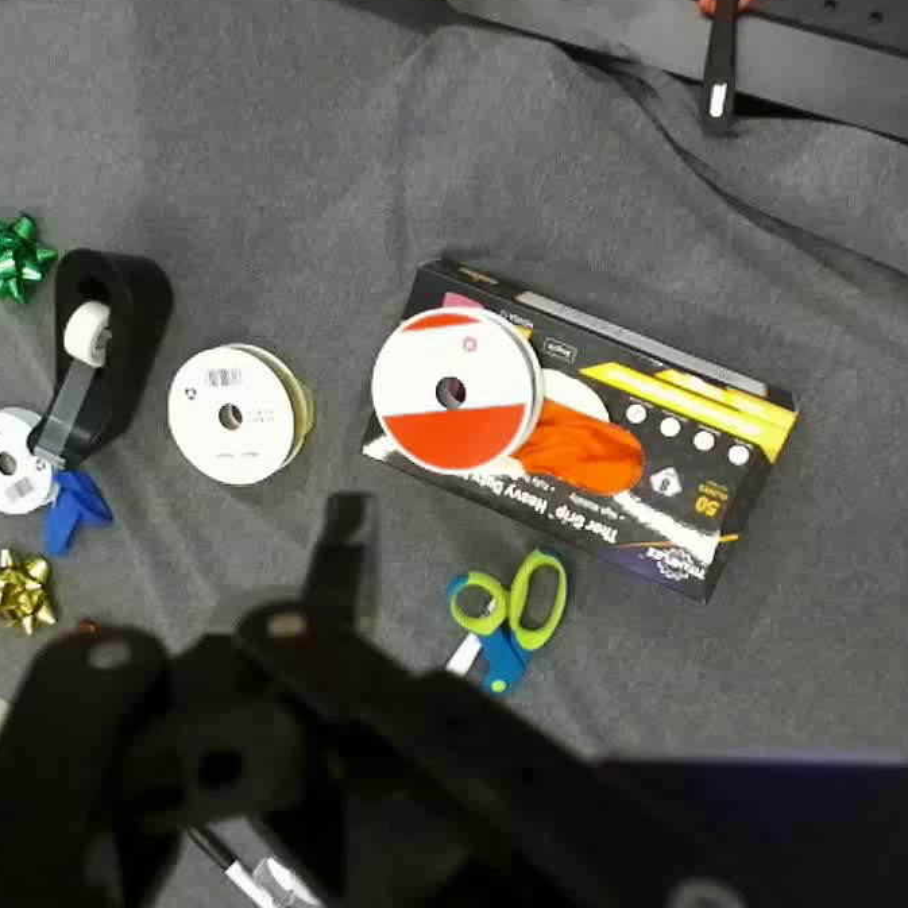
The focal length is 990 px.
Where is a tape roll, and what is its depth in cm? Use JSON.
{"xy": [459, 397], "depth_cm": 60.5}
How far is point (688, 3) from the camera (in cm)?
60.1
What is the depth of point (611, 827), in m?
0.07
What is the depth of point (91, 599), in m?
0.83
